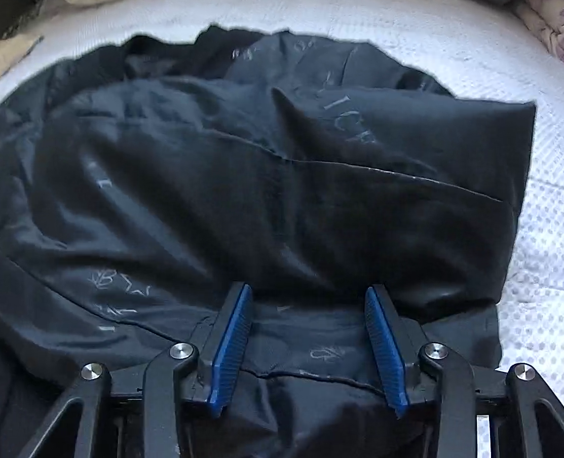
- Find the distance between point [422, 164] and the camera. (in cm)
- 10.4cm
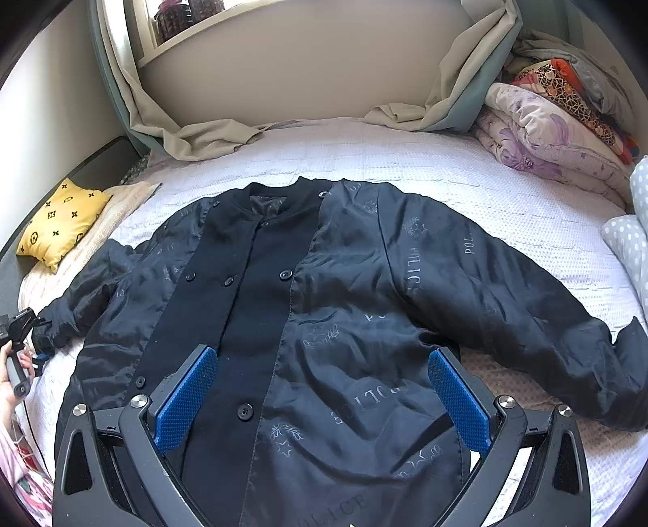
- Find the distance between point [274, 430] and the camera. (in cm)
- 16.6cm
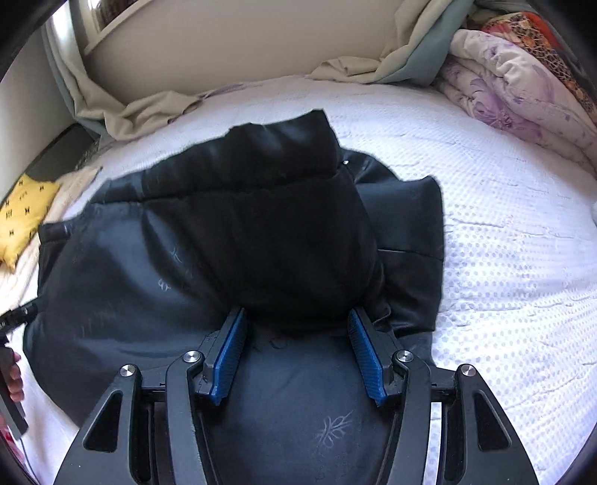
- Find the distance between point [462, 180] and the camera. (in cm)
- 18.3cm
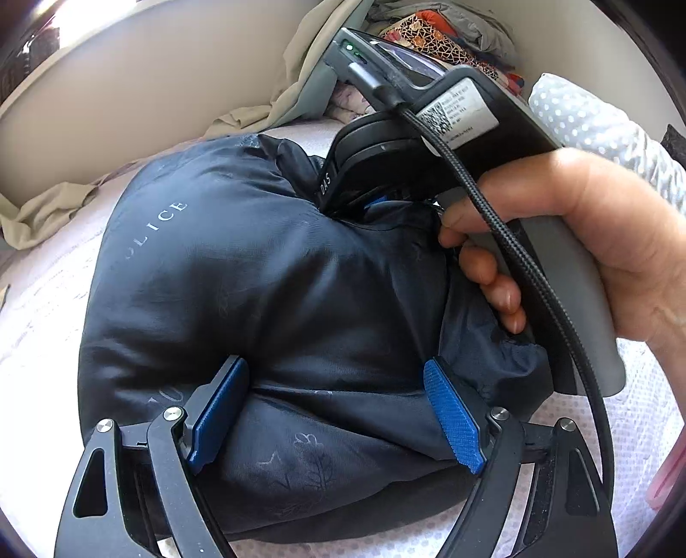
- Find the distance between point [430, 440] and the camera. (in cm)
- 8.7cm
